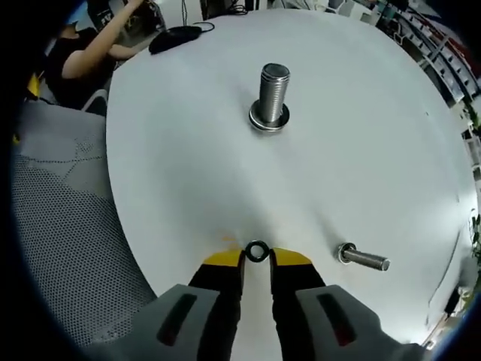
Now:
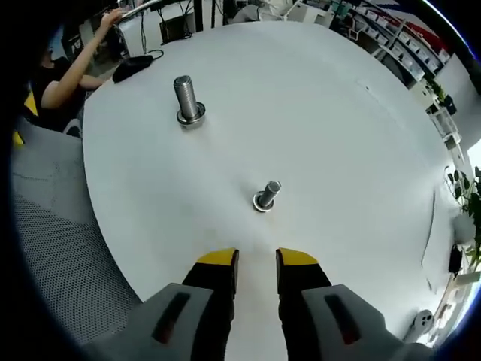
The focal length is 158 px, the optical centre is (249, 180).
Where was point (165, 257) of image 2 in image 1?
hidden
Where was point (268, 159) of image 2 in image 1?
[351, 195]
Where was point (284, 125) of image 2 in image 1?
[368, 153]
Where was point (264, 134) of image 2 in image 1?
[349, 161]
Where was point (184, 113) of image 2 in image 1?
[261, 112]
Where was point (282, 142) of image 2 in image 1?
[366, 176]
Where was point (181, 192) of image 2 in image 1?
[246, 224]
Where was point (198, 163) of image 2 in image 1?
[273, 188]
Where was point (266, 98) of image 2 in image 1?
[350, 112]
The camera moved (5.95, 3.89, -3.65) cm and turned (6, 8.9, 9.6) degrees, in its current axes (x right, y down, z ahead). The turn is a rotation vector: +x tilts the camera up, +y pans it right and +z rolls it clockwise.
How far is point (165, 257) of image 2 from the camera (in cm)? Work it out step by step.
Match in image 1: hidden, so can't triangulate
Estimated depth ~ 13.6 cm
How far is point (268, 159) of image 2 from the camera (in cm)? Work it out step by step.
Match in image 1: (351, 195)
Lens distortion: too large to triangulate
Estimated depth ~ 18.2 cm
